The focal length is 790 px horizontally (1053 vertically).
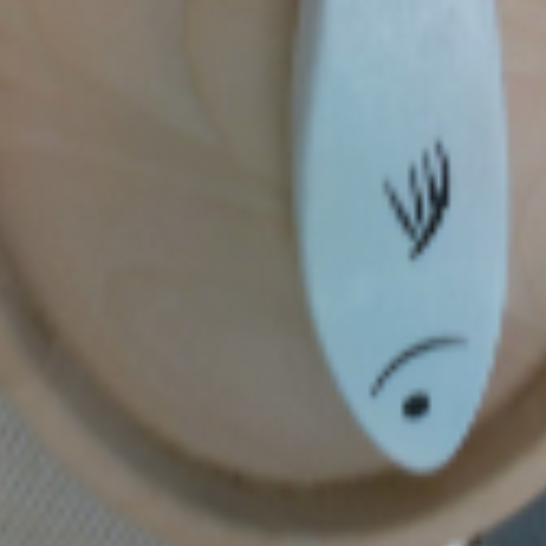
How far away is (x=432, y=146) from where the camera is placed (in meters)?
0.121

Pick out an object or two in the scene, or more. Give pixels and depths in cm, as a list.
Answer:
- tan plate [74, 198]: 13.6 cm
- white fish [406, 133]: 12.0 cm

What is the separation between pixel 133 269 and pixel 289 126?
3.5 cm

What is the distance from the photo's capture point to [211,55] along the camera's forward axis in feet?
0.422

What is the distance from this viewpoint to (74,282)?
0.466 ft

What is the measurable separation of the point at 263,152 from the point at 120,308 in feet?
0.113

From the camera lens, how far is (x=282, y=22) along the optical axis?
12.6cm

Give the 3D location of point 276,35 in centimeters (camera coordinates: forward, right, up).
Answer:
(12.7, 0.1, 2.9)

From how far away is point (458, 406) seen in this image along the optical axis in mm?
138

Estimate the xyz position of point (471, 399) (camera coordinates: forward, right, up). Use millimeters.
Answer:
(138, 34, -16)

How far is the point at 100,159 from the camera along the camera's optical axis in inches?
5.28

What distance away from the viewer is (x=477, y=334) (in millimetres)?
133

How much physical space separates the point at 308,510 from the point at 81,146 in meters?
0.068

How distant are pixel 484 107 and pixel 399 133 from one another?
0.013m

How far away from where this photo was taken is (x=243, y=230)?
13.9cm
